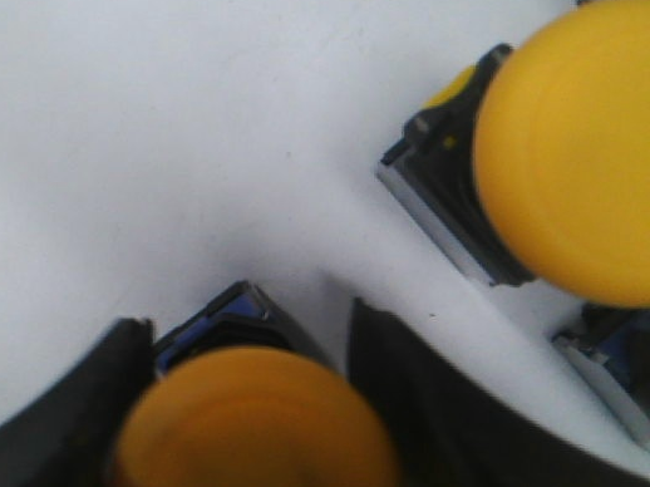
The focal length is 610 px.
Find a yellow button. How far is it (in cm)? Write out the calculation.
Pixel: (562, 136)
Endpoints: (561, 18), (561, 286)
Size in pixels = 286 - 18 = 268 px
Actual size ≈ 3.4 cm
Distance from the camera = focal length × actual size / size in pixels = 610 × 3.4 / 268 = 7.7 cm
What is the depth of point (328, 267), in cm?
15.2
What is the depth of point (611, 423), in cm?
14.8
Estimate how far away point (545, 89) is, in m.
0.08
